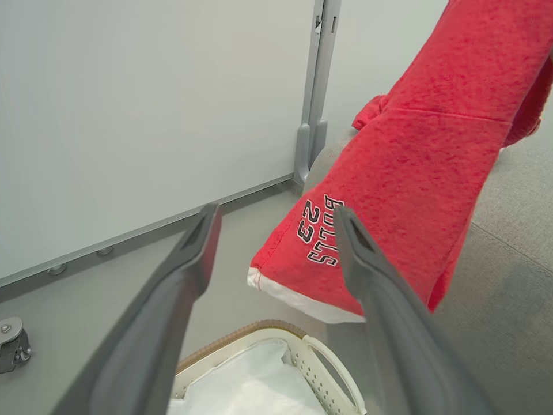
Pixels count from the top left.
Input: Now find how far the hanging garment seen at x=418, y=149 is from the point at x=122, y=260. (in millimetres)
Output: Approx. 701 millimetres.
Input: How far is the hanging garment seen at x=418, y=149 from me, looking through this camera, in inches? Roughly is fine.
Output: Approx. 7 inches.
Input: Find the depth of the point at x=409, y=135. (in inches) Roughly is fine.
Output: Approx. 7 inches.
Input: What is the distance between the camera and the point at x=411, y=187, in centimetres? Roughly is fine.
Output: Approx. 20 centimetres.
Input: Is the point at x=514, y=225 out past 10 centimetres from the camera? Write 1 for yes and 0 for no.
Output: 1
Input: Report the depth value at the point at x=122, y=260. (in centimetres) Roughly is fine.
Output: Approx. 68 centimetres.
